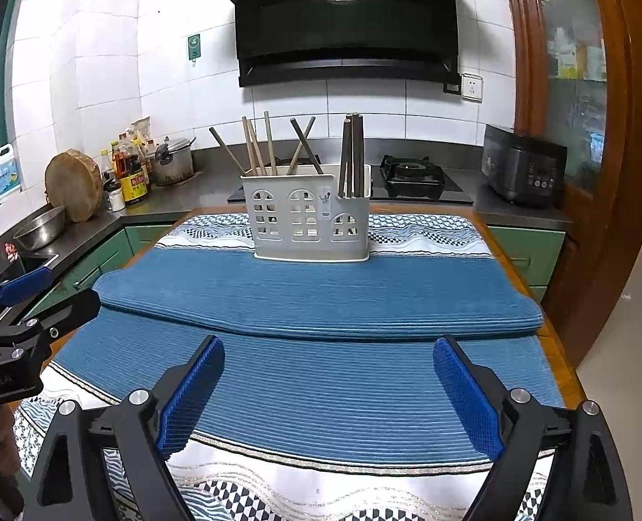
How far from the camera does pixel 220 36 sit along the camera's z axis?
0.935 m

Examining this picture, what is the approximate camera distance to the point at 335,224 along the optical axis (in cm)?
42.3

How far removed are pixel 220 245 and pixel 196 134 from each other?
98.0 cm

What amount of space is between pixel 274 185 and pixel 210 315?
203 millimetres

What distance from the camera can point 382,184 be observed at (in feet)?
2.975

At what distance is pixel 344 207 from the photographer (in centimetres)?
40.8

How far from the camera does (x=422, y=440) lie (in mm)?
204

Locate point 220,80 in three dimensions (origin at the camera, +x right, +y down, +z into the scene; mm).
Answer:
(-459, -816, 1054)

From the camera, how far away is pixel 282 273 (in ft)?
1.437

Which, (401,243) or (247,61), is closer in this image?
(401,243)

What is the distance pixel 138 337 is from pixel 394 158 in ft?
3.197

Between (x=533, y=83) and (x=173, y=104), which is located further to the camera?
(x=173, y=104)

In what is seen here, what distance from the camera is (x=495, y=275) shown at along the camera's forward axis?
388 mm

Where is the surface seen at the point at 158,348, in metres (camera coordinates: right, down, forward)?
(-0.211, 0.113, 0.314)

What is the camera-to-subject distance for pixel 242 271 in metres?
0.447

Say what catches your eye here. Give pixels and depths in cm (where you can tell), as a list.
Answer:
- steel bowl (40, 228)
- blue patterned cloth (328, 493): 17.1 cm
- white utensil holder (309, 217): 42.1 cm
- black appliance (525, 170): 66.5 cm

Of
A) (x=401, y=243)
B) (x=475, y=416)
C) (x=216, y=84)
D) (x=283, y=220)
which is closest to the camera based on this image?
(x=475, y=416)

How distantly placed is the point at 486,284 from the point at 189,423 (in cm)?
41.5
